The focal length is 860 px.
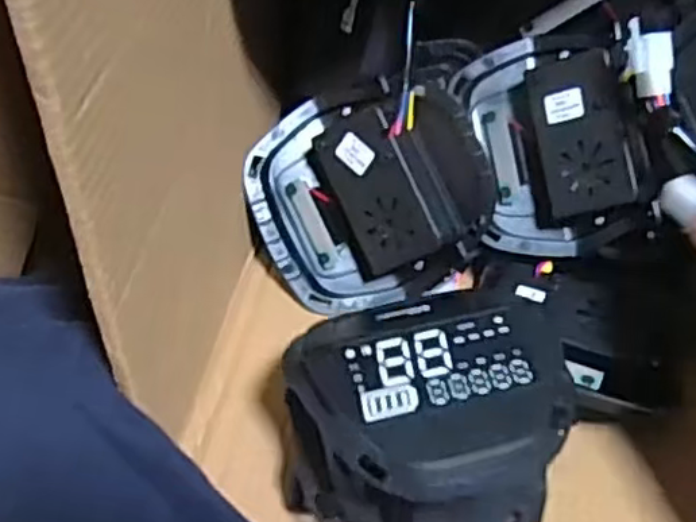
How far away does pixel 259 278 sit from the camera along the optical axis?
20.04 inches

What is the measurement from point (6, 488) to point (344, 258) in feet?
0.760

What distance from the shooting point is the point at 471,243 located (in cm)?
48.3

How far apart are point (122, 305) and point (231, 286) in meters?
0.152

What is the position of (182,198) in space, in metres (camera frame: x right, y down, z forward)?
(-0.078, -0.029, 0.407)

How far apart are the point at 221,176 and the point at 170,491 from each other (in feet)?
0.576

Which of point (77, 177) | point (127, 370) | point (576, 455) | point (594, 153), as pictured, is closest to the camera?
point (77, 177)

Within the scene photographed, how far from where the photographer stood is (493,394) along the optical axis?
371 mm

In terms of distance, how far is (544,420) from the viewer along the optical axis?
36.7cm

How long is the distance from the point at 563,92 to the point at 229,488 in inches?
10.82

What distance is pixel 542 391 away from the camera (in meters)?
0.371

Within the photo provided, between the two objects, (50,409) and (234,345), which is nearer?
(50,409)

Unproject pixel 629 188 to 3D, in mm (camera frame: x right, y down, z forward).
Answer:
(153, -39, 462)

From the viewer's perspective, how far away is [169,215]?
1.277 ft

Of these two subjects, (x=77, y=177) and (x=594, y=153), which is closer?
(x=77, y=177)

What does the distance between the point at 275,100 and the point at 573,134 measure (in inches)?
7.18

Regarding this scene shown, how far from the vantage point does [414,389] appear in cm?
37.2

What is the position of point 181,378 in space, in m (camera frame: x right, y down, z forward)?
(-0.081, 0.057, 0.418)

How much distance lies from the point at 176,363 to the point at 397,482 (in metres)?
0.125

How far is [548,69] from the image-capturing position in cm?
48.6

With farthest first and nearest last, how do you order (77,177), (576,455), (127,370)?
(576,455), (127,370), (77,177)

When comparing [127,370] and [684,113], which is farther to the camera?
[684,113]

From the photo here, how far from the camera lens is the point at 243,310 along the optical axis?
0.491 m
